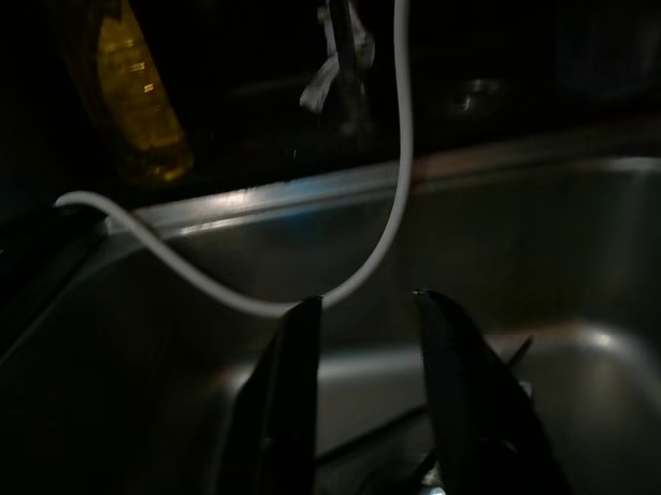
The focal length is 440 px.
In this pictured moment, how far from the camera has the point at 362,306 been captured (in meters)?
0.398

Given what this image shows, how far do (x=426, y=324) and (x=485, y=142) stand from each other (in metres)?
0.289

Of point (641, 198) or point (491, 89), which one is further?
point (491, 89)

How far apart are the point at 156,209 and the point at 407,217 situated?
225mm

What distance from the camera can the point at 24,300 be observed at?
1.036 feet

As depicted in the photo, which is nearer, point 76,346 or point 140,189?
point 76,346

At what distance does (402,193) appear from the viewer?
34.3 cm

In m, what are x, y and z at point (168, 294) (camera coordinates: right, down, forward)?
(-0.145, 0.042, 0.385)

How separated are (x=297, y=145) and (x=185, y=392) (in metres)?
0.263

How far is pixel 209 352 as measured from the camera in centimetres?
42.4

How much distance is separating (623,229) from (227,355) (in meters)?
0.367

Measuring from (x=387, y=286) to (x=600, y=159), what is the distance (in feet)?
0.642

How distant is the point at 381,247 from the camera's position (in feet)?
1.160

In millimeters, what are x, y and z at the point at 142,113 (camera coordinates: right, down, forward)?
(-169, -121, 385)

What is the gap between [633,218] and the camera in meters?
0.327

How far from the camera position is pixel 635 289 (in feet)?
1.137

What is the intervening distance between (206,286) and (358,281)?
0.425 feet

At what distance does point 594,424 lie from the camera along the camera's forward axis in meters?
0.341

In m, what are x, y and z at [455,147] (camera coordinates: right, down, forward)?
(0.102, -0.083, 0.353)

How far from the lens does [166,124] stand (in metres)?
0.389
